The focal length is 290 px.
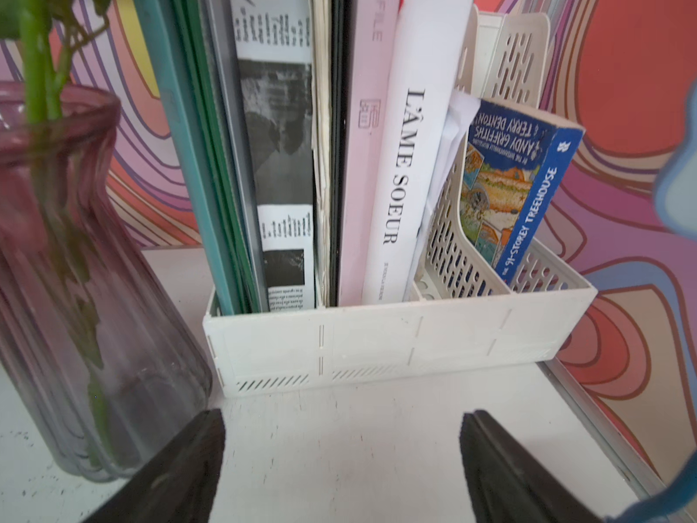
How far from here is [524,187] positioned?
0.264 m

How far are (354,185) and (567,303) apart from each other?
0.230m

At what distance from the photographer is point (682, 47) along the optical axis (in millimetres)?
236

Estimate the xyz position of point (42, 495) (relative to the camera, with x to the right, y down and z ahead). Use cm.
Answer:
(-20.1, 14.4, 19.2)

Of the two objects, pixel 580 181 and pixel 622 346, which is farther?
pixel 580 181

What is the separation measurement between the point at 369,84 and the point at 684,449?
0.373 metres

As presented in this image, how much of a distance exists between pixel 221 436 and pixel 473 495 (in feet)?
0.253

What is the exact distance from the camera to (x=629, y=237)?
0.277 m

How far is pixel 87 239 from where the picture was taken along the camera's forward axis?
0.484 feet

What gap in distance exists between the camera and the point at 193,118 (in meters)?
0.147

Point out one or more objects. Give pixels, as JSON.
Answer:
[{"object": "smoky purple-brown ribbed glass vase", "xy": [57, 294]}]

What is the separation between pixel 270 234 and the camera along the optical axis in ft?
0.699

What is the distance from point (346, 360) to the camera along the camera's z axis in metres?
0.250

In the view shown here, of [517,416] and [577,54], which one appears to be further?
[577,54]

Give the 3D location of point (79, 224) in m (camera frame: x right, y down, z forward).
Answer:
(-0.131, -0.017, 0.142)

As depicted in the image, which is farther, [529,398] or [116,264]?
[529,398]

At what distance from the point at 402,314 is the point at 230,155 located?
15.9cm

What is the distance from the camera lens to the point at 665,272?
0.825 feet
